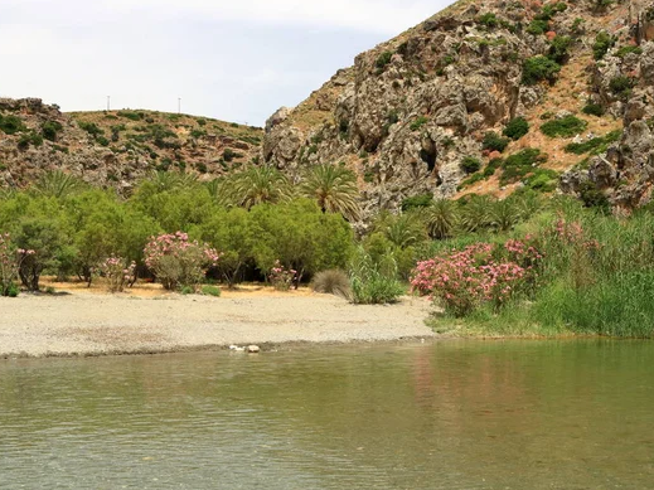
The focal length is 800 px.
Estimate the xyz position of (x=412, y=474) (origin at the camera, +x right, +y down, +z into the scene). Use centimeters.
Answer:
(116, 311, 1083)

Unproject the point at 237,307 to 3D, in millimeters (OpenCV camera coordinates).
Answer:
(-3906, 2751, 34741)

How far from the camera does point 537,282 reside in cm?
3268

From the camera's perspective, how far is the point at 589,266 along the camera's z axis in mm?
31138

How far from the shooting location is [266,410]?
15.4m

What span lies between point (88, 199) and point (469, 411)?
3660 centimetres

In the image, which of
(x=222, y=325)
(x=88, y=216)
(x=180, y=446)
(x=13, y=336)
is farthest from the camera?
(x=88, y=216)

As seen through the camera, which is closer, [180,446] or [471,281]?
[180,446]

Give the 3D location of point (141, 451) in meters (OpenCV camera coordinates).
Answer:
(-2.82, 3.14, 12.09)

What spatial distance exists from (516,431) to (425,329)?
17283 millimetres

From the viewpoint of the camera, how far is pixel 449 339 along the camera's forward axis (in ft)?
94.9

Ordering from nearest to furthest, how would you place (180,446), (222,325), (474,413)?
(180,446) < (474,413) < (222,325)

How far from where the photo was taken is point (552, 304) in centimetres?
3054

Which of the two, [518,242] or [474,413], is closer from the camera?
[474,413]

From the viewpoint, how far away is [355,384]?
728 inches

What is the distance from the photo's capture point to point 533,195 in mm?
74143

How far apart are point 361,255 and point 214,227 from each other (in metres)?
8.85

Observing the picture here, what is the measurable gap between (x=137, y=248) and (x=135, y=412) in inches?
1138

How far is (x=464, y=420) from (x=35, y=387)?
31.0ft

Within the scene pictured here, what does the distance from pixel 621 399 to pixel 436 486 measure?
7.81 meters

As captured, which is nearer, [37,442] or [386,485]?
[386,485]

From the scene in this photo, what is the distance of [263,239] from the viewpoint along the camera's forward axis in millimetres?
46808

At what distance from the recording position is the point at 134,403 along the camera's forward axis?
627 inches
